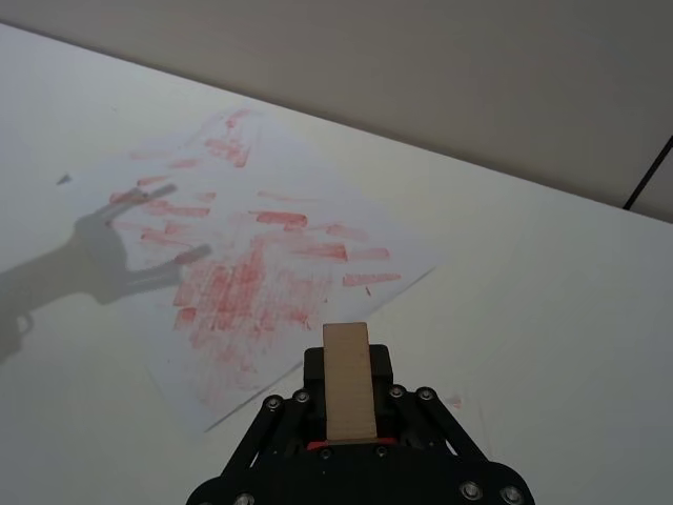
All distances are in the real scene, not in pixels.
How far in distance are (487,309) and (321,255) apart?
0.416ft

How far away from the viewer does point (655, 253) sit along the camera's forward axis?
0.31 meters

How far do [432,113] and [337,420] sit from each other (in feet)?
1.05

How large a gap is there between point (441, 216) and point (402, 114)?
0.400 ft

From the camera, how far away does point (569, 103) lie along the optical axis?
12.29 inches

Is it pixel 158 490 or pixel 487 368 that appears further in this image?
pixel 487 368

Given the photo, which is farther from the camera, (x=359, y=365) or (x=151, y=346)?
(x=151, y=346)

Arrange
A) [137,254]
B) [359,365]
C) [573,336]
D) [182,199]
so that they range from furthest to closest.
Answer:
[182,199]
[137,254]
[573,336]
[359,365]

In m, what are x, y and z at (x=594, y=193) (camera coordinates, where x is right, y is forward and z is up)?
(0.224, 0.352, 0.051)

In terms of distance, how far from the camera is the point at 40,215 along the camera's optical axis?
0.35 meters

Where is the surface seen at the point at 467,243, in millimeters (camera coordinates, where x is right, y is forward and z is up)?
(105, 325, 7)

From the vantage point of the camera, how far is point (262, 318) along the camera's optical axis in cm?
28.6

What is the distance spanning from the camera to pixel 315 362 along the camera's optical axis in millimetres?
156

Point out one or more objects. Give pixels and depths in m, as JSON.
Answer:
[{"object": "stamp", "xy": [347, 392], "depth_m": 0.143}]

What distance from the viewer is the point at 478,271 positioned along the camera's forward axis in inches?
12.09

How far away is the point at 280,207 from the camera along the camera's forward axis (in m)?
0.35

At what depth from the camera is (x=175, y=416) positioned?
0.24m

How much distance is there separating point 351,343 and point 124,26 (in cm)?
55.9
